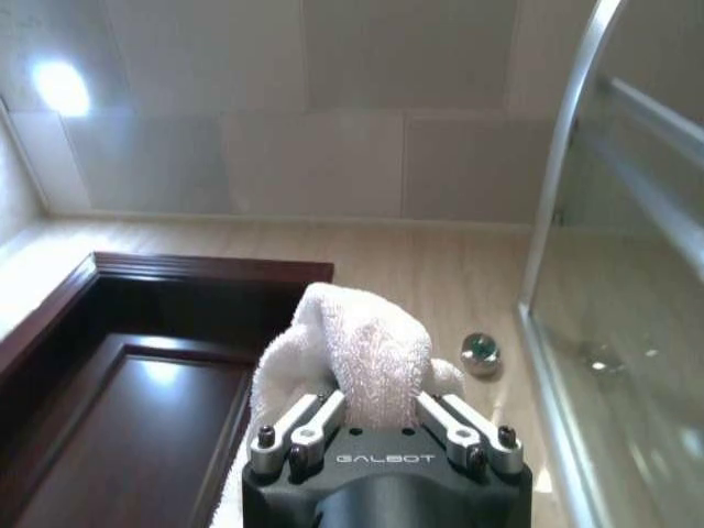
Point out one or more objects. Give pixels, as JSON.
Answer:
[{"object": "towel", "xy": [358, 352]}]

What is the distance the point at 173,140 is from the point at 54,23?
0.422 metres

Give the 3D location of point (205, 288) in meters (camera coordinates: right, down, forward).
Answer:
(-0.465, 0.049, 1.102)

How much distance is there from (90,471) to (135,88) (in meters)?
0.898

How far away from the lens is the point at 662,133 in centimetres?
52.0

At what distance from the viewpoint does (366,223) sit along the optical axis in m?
1.299

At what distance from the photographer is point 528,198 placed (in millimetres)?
1183

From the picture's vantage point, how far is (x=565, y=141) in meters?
0.754

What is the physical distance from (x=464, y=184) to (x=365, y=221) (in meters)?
0.355

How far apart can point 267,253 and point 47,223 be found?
0.951 meters

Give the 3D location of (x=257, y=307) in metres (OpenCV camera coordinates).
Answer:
(-0.299, 0.091, 1.094)

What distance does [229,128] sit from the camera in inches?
47.74

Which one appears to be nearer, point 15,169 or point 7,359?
point 7,359

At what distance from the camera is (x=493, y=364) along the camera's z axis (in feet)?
2.775

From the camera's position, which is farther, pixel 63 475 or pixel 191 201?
pixel 191 201

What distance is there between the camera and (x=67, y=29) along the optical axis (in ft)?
3.750

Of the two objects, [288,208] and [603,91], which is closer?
[603,91]

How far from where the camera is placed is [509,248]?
1172 mm
